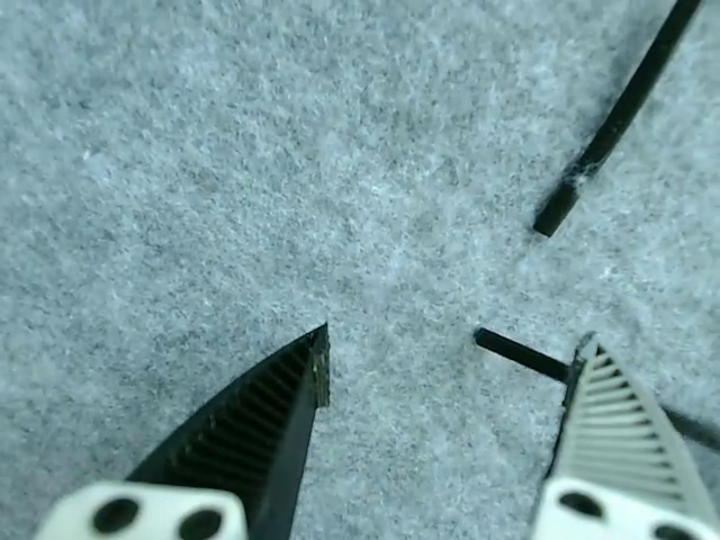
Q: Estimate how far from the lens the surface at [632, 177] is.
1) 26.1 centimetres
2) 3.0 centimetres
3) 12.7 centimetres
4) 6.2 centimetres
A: 3) 12.7 centimetres
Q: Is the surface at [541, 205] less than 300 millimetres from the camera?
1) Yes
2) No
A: 1) Yes
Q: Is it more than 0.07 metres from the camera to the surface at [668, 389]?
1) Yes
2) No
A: 1) Yes
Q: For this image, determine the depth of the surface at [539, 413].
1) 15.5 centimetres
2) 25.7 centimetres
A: 1) 15.5 centimetres
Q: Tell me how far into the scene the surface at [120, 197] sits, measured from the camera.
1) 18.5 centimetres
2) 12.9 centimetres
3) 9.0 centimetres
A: 2) 12.9 centimetres
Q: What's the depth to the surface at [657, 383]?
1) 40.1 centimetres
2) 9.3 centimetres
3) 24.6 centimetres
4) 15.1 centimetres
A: 4) 15.1 centimetres
